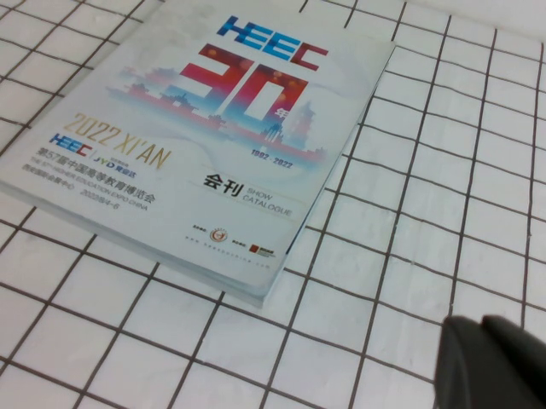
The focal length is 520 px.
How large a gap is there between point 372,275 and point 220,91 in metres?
0.197

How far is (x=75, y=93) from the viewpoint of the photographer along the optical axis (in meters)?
0.410

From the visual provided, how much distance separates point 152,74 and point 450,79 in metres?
0.269

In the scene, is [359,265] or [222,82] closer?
[359,265]

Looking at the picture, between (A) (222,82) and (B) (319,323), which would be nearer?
(B) (319,323)

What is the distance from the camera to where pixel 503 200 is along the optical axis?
1.336 feet

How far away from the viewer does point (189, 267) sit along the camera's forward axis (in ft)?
1.107

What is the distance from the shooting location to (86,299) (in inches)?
12.70

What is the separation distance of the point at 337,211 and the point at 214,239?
0.314 feet

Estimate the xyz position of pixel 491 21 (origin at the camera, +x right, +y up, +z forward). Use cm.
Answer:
(22.6, 20.0, 53.6)

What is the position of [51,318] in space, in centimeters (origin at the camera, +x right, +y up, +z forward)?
(-13.2, -6.2, 31.4)

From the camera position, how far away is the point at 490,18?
0.534 m

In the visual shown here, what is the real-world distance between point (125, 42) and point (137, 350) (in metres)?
0.274

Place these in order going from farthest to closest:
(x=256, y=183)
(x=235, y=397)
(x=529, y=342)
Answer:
(x=256, y=183), (x=235, y=397), (x=529, y=342)

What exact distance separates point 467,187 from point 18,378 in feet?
1.114

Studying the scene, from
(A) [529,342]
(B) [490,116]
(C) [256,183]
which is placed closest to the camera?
(A) [529,342]

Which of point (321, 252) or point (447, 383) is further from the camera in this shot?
point (321, 252)

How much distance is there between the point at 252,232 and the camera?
354mm

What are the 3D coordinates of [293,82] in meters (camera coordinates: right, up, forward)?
(0.019, 0.116, 0.448)

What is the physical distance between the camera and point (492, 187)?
16.28 inches

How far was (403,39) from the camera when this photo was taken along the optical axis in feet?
1.671

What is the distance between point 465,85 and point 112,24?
0.325 metres

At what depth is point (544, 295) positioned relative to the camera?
362 millimetres
